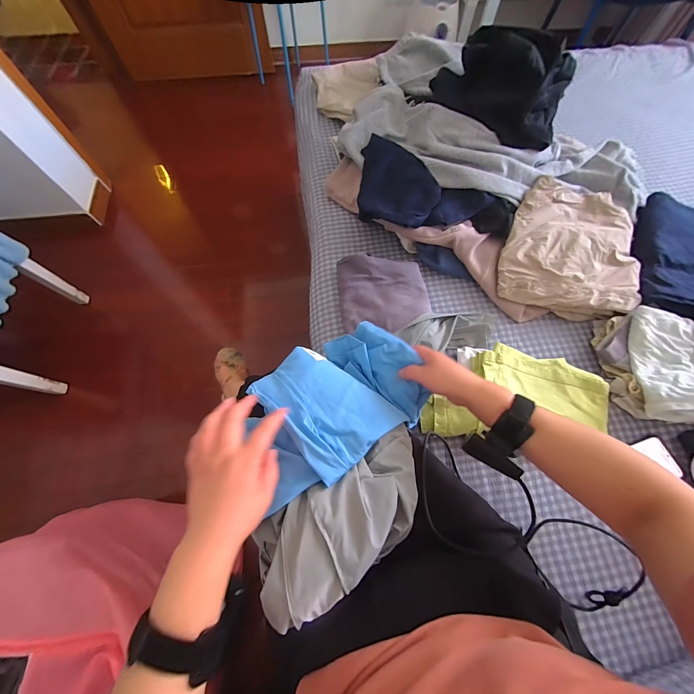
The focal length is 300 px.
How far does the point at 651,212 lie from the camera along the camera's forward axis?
652 mm

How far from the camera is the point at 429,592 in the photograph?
1.134 ft

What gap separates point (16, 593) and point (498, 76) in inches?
53.13

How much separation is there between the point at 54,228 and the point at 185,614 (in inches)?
62.55

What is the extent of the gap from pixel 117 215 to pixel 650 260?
200.1cm

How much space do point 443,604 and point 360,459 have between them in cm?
18.2

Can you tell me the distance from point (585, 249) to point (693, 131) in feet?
2.539

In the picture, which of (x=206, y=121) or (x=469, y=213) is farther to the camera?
(x=206, y=121)

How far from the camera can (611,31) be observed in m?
1.496

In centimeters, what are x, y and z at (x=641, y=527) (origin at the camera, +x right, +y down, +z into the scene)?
(26.7, 16.4, 26.9)

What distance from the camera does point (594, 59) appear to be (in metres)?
0.929

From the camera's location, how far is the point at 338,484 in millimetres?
351

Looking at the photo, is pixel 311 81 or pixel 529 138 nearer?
pixel 529 138

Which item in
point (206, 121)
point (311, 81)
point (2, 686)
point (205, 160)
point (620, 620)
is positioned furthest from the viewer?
point (205, 160)

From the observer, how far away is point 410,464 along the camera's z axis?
1.270 feet

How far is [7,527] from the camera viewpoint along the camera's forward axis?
4.457 ft

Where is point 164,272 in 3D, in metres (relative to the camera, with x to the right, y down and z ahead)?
(-1.154, -0.468, 1.868)

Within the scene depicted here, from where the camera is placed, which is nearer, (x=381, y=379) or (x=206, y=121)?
(x=381, y=379)

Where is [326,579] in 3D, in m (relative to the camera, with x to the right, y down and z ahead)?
(-0.020, 0.233, 0.297)

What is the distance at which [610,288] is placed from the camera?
591mm

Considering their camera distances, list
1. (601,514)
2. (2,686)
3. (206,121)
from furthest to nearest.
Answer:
(206,121) > (2,686) > (601,514)

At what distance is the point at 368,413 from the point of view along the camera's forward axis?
0.405 metres

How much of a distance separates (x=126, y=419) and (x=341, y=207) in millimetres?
1964
